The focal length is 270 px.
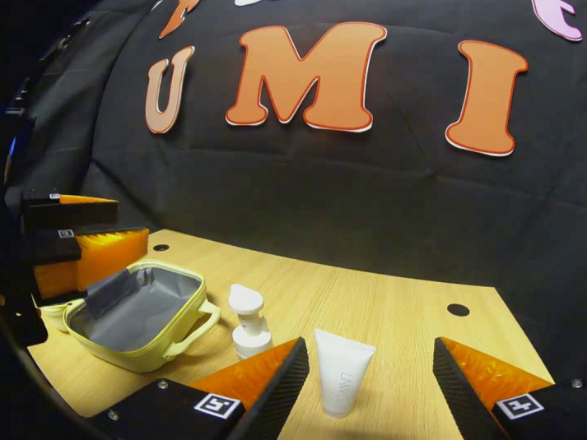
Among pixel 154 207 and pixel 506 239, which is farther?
pixel 154 207

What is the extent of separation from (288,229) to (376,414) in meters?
0.518

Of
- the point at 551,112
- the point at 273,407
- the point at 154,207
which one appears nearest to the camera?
the point at 273,407

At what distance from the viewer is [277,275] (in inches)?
24.60

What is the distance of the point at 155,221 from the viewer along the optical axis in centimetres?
87.8

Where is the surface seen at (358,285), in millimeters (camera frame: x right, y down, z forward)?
(145, 172, 575)

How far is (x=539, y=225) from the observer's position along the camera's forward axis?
0.415 metres

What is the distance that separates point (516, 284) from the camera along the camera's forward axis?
0.485 meters

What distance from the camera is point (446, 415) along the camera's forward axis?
0.673 feet

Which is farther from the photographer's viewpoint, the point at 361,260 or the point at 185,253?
the point at 185,253

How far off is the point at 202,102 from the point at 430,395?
2.814ft

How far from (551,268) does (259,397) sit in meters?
0.755

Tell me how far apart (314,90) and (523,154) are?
486 mm

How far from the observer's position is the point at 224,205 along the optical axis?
725 mm

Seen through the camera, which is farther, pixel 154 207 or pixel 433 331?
pixel 154 207

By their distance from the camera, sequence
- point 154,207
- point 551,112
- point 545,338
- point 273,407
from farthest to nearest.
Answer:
point 154,207
point 545,338
point 551,112
point 273,407

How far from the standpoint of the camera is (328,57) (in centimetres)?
47.5

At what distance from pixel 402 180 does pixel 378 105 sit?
192 mm

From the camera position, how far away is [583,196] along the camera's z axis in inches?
13.07

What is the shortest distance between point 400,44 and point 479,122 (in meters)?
0.261

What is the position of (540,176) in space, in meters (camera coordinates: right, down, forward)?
(0.527, -0.122, 0.381)

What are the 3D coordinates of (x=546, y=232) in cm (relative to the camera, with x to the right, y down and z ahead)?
(58.9, 2.8, 41.1)

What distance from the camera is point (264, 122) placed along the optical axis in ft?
1.925
